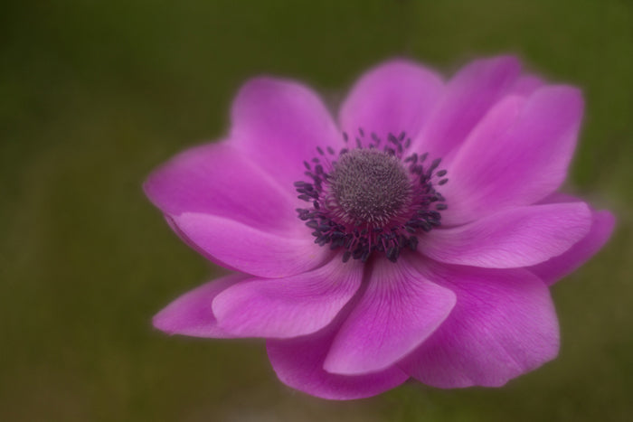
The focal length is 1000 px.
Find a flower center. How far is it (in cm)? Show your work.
Position in the image: (371, 197)
Edge pixels: (297, 210), (447, 181)
Apparent size = sqrt((447 - 297)**2 + (210 - 181)**2) = 153 px
Actual size ~ 2.6 cm
Depth = focal length * actual size / apparent size = 1000 * 2.6 / 153 = 17.0 cm
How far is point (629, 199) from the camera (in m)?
0.214
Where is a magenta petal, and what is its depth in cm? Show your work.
Position in the image: (510, 237)
Edge pixels: (418, 249), (590, 222)
Apparent size = sqrt((590 - 418)**2 + (249 - 222)**2) = 174 px
Actual size ~ 2.6 cm
Depth = focal length * actual size / apparent size = 1000 * 2.6 / 174 = 14.9 cm
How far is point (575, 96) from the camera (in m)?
0.165
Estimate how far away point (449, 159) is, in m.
0.179
